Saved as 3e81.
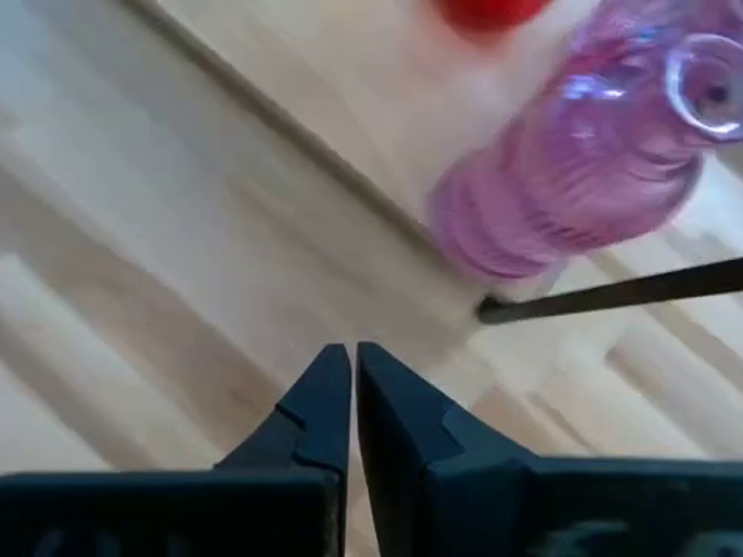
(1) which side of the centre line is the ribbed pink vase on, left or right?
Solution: right
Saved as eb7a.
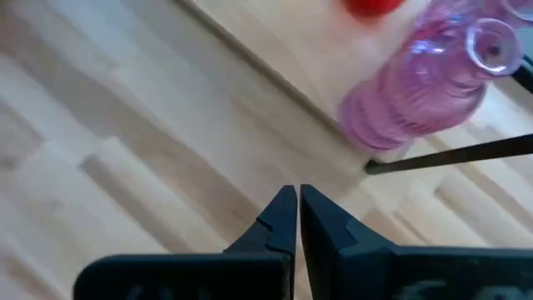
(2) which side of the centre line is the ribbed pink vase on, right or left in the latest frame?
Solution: right
